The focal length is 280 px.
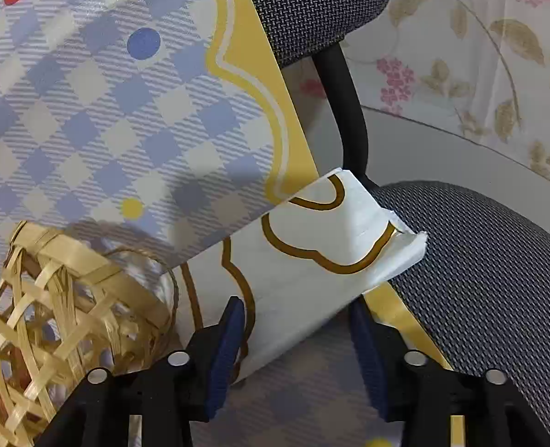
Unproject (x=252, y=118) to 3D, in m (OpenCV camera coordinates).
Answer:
(-0.011, -0.051, 0.132)

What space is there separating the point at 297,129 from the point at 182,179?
0.063m

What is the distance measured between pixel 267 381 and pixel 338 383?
31 mm

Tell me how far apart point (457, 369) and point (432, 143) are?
25.6cm

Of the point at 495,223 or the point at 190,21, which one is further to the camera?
the point at 495,223

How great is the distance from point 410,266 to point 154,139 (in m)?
0.137

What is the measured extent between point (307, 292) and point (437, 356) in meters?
0.064

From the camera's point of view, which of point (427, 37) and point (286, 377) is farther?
point (427, 37)

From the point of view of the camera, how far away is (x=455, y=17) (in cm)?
16.2

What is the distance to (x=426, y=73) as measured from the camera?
22.8cm

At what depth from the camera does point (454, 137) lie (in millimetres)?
255

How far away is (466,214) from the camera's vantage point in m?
0.131

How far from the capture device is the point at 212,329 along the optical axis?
93mm

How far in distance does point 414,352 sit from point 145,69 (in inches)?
5.88

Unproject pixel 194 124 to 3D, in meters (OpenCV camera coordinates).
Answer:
(-0.038, -0.047, 0.125)

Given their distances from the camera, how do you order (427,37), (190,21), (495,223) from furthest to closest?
(427,37), (495,223), (190,21)

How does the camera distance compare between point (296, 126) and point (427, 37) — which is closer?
point (296, 126)

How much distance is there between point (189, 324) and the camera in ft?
0.411

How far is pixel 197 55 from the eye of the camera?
0.351ft

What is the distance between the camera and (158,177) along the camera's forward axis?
0.435 feet

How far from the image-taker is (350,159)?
197 millimetres

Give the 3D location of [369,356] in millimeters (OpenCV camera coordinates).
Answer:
(31, 44, 84)

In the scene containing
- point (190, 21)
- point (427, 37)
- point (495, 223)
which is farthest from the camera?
point (427, 37)
